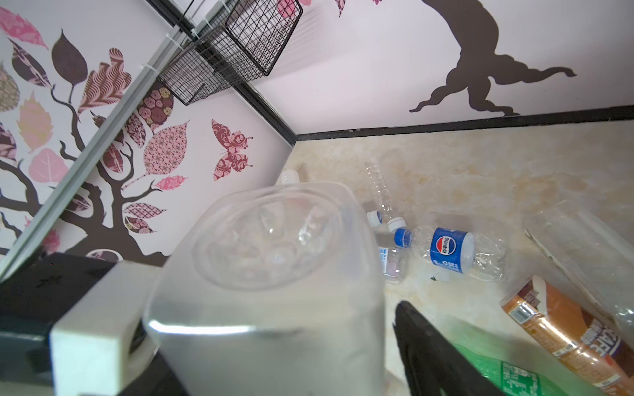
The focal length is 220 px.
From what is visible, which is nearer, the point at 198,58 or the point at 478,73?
the point at 478,73

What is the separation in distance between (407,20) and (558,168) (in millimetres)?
327

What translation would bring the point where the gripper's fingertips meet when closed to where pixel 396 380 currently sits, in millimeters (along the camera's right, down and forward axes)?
(138, 227, 246)

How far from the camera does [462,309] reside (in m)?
0.33

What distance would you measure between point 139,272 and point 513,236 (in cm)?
45.3

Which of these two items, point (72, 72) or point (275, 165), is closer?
point (72, 72)

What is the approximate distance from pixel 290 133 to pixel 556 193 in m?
0.71

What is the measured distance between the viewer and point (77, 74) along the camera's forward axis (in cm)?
47.3

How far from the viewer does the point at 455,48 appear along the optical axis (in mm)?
393

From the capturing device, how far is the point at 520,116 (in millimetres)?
421

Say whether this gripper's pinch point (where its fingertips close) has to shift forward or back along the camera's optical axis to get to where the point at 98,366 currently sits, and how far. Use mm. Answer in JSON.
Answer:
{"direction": "back", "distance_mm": 25}

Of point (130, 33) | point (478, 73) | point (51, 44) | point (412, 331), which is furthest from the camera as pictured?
point (130, 33)

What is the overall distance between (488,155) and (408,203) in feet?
0.52

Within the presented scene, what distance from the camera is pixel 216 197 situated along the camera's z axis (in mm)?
711

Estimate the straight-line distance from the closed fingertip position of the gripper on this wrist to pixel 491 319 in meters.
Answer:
0.36

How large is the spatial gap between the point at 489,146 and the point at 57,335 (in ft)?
1.81

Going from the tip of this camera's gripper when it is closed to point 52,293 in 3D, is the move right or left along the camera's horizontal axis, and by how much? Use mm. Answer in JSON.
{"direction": "left", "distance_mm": 81}

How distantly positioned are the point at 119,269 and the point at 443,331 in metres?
0.41

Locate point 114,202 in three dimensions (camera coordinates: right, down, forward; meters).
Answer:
(-0.470, 0.034, 0.539)

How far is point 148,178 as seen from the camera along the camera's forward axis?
0.58 metres

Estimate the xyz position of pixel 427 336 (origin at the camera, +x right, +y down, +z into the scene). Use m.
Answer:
(0.039, 0.045, 0.071)

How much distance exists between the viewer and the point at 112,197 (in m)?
0.54

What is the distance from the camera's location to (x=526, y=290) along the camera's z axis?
256 millimetres

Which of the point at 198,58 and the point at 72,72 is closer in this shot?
the point at 72,72

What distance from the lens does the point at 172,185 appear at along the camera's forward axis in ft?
2.04

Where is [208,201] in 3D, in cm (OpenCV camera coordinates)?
(-30.9, 4.0, 69.6)

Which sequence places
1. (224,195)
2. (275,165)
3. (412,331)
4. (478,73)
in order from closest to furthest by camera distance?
(412,331), (478,73), (224,195), (275,165)
